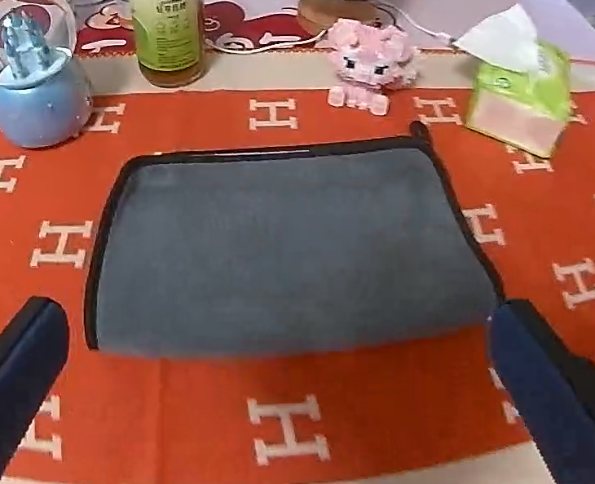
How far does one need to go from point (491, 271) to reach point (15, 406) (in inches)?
13.42

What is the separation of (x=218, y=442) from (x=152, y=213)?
7.26 inches

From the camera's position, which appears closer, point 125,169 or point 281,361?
point 281,361

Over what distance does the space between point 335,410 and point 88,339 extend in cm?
16.7

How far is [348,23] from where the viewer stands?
1.441 feet

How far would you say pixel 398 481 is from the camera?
295mm

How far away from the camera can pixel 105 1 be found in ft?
1.908

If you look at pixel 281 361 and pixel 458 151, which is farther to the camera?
pixel 458 151

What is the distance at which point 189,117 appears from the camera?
1.526ft

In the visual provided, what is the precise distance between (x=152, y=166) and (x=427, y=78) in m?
0.318

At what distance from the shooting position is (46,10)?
0.354 meters

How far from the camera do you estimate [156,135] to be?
0.447 m

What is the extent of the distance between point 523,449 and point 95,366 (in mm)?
301

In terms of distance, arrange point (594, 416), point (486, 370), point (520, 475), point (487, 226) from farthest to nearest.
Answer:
point (487, 226)
point (486, 370)
point (520, 475)
point (594, 416)

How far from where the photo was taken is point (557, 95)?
43.4 cm

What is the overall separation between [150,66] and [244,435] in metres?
0.355

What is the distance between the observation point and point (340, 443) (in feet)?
1.011

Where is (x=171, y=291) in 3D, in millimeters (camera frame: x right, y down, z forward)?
(-87, 36, 341)

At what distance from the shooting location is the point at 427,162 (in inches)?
17.02

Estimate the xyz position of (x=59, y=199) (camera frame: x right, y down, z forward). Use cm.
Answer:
(-20.4, -3.1, 39.6)

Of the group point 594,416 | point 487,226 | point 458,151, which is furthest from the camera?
point 458,151

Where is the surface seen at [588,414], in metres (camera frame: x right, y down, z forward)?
(0.052, 0.033, 0.076)

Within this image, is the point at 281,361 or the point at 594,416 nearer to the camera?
the point at 594,416
